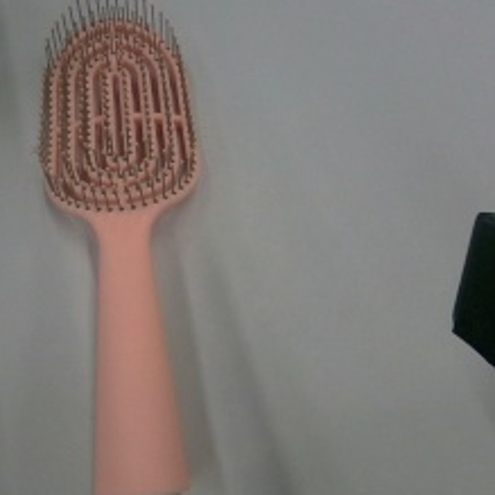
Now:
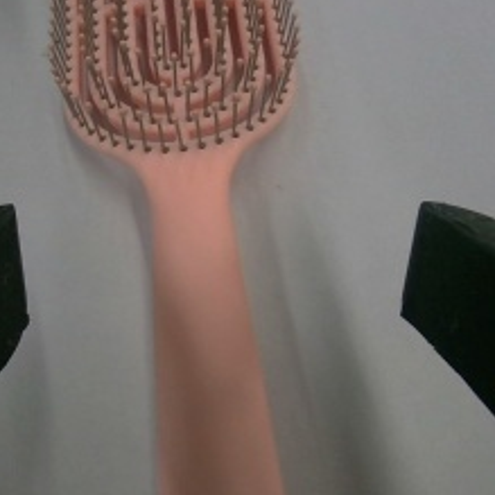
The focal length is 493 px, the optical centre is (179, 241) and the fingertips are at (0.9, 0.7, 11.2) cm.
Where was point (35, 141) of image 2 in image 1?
[23, 208]
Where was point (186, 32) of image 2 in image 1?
[127, 139]
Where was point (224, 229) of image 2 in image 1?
[145, 264]
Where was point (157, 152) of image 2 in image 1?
[104, 211]
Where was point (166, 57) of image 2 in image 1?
[113, 154]
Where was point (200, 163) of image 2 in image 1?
[131, 218]
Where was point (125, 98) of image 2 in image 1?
[85, 178]
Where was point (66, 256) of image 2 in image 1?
[40, 287]
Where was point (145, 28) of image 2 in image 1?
[101, 135]
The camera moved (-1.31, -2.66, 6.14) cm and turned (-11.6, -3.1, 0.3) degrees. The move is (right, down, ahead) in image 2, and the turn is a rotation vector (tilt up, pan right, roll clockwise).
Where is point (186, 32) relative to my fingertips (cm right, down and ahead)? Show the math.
In image 1: (127, 139)
Lens distortion: small
With the camera's turn undone = (127, 139) rotated by (11.6, 3.1, -0.3) degrees = (151, 30)
Disparity in x = 151 - 186 = -35 px
Pixels from centre = 151 - 179 = -28 px
Depth = (focal length * move right - pixels from centre * move ahead) / disparity = (493 * (-1.31) - (-28) * 6.14) / (-35) = (-645.83 - (-171.92)) / (-35) = -473.91 / (-35) = 13.5 cm
Right of the camera = (x - centre x) * depth / focal length = (186 - 179) * 13.5 / 493 = 0.2 cm
Down from the camera = (y - centre y) * depth / focal length = (32 - 241) * 13.5 / 493 = -5.7 cm
From the fingertips = (right, down, depth) - fingertips = (0.2, -5.7, 13.5) - (0.9, 0.7, 11.2) = (-0.7, -6.4, 2.3) cm
Would the fingertips close on that exact spot? no
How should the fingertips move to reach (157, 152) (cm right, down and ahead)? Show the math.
In image 1: (104, 211)
Lens distortion: small
With the camera's turn undone = (104, 211) rotated by (11.6, 3.1, -0.3) degrees = (129, 109)
Disparity in y = 109 - 152 = -43 px
Pixels from centre = 109 - 241 = -132 px
Depth = (focal length * move down - pixels from centre * move ahead) / disparity = (493 * (-2.66) - (-132) * 6.14) / (-43) = (-1311.38 - (-810.48)) / (-43) = -500.9 / (-43) = 11.6 cm
Right of the camera = (x - centre x) * depth / focal length = (157 - 179) * 11.6 / 493 = -0.5 cm
Down from the camera = (y - centre y) * depth / focal length = (152 - 241) * 11.6 / 493 = -2.1 cm
From the fingertips = (right, down, depth) - fingertips = (-0.5, -2.1, 11.6) - (0.9, 0.7, 11.2) = (-1.4, -2.8, 0.4) cm
Would the fingertips close on that exact spot? no
